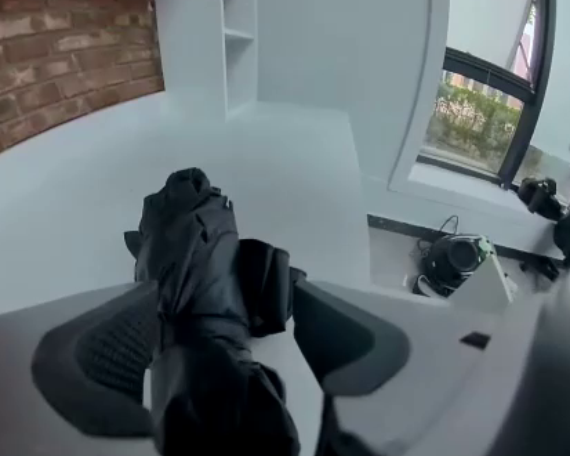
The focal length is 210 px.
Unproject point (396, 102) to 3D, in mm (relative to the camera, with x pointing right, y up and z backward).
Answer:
(586, 577, -900)

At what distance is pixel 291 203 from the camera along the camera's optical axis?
0.285m

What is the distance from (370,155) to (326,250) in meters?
1.053

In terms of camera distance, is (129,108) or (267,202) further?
(129,108)

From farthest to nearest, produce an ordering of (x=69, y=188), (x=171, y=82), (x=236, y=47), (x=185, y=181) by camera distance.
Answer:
(x=236, y=47) → (x=171, y=82) → (x=69, y=188) → (x=185, y=181)

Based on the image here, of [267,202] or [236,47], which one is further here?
[236,47]

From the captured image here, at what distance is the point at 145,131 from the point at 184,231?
0.492 m

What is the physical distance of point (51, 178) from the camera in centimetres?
22.5

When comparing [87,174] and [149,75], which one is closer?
[87,174]

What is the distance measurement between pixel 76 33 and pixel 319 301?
0.692 metres

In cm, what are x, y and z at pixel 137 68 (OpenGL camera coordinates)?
(-44.9, 50.3, -42.0)

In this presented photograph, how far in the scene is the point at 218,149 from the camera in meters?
0.380

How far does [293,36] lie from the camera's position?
74.5cm

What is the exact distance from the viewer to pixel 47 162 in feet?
0.763

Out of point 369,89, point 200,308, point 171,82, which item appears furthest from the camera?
point 369,89

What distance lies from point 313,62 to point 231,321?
1111 millimetres

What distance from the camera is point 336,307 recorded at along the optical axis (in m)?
0.072

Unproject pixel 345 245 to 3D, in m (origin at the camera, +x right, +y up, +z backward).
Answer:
(0.069, -0.020, -0.245)

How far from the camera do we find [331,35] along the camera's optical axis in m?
0.726

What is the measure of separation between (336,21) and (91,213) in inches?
45.37

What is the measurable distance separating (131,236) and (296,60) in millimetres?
1090

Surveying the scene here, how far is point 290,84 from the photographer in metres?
0.911

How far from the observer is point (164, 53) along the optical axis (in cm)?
40.4
